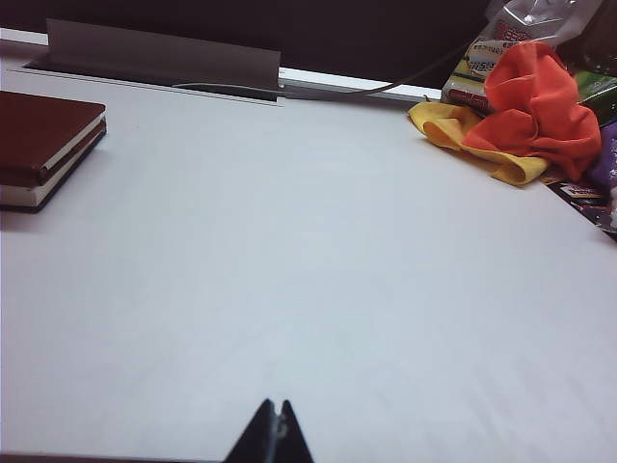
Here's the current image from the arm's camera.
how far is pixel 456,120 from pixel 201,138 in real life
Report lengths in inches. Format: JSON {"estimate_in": 15.2}
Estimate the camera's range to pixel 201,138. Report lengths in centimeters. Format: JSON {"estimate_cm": 53.5}
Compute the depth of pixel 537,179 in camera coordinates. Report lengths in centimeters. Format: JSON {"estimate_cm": 58.7}
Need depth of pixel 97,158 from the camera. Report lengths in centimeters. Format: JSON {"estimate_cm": 45.2}
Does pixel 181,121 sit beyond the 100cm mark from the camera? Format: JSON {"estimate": false}
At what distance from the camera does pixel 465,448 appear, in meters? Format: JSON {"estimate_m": 0.244}
